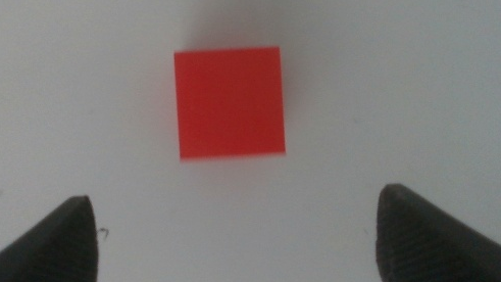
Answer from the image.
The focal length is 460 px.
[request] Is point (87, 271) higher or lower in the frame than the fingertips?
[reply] Point (87, 271) is lower in the frame.
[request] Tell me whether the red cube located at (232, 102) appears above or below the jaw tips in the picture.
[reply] The red cube located at (232, 102) appears above the jaw tips in the picture.
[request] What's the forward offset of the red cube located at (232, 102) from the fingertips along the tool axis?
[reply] The red cube located at (232, 102) is 0.093 metres ahead.
